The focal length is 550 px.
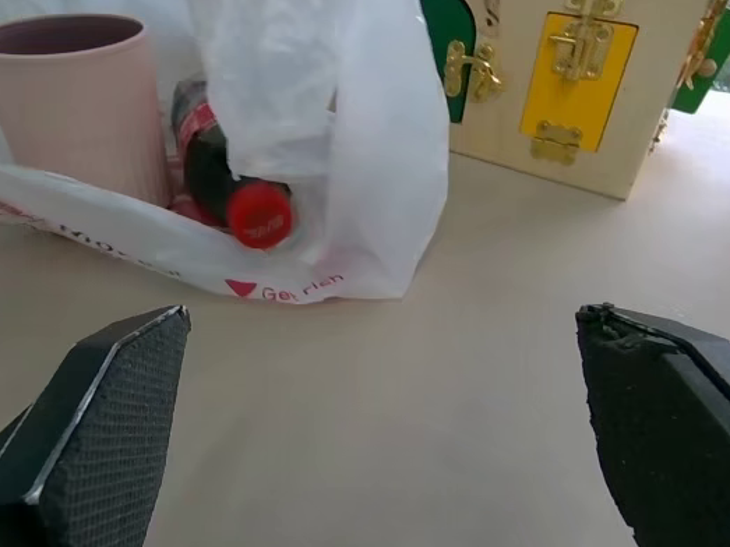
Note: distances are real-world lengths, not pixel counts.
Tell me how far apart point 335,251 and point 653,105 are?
0.196m

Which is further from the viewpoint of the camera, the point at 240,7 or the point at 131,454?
the point at 240,7

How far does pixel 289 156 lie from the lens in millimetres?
202

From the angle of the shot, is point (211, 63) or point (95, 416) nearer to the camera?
point (95, 416)

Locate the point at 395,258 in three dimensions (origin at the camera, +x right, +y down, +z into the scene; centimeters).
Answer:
(1.2, -0.6, 22.6)

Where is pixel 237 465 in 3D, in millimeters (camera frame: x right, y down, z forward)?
(-38, 58, 162)

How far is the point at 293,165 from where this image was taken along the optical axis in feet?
0.673

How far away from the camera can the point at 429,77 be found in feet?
0.627

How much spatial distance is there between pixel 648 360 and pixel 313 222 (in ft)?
0.584

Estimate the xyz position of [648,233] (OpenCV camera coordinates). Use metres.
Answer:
(0.150, -0.021, 0.300)

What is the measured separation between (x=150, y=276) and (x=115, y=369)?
176 mm

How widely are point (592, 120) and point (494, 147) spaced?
0.190 feet

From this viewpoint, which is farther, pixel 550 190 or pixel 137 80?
pixel 550 190

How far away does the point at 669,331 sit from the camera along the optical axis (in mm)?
81

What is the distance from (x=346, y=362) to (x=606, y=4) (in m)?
0.227

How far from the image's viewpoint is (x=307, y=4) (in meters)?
0.176

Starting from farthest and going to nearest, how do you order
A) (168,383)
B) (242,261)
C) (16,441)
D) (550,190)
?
(550,190), (242,261), (168,383), (16,441)

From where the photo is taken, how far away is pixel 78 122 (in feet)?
0.749

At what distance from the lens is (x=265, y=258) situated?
0.241 m

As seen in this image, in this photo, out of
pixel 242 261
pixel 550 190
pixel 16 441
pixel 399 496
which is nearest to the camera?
pixel 16 441

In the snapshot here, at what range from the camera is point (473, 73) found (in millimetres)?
331

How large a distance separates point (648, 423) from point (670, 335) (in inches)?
0.50

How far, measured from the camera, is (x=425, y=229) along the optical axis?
0.222m
